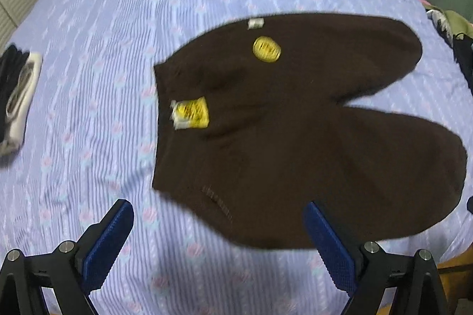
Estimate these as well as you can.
Suppose the yellow tag near column 191, row 113 is dragged straight away from the round yellow sticker near column 266, row 49. Which way does it move in the camera's view, right or left?
Answer:
left
If you nudge a selection box from the round yellow sticker near column 266, row 49 to the yellow tag near column 191, row 113 on this image using arrow keys, do you press right or left?
Answer:
left
Would cropping away the left half of this picture keep the part of the lavender bed cover near column 114, row 42 in view?
Answer:
no
